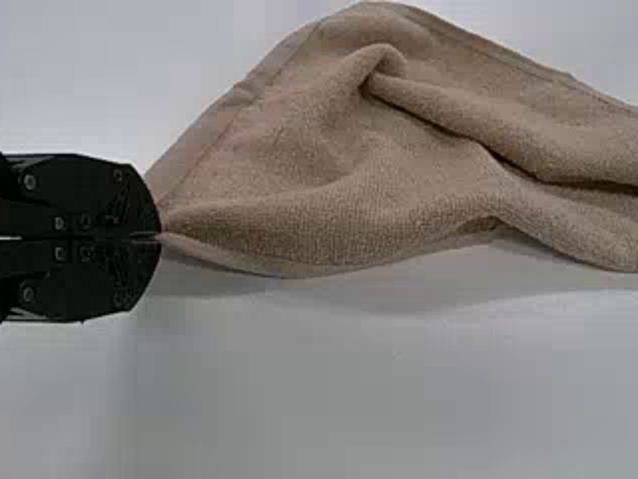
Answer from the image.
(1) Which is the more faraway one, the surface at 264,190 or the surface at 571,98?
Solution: the surface at 571,98
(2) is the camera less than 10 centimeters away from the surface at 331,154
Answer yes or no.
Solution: no
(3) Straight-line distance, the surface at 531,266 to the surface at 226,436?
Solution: about 18.9 centimeters
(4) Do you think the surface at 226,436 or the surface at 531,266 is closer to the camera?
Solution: the surface at 226,436
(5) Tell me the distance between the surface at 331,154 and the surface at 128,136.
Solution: about 13.6 centimeters
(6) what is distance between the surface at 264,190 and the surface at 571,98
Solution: about 22.0 centimeters
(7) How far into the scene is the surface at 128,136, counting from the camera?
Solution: about 27.8 centimeters
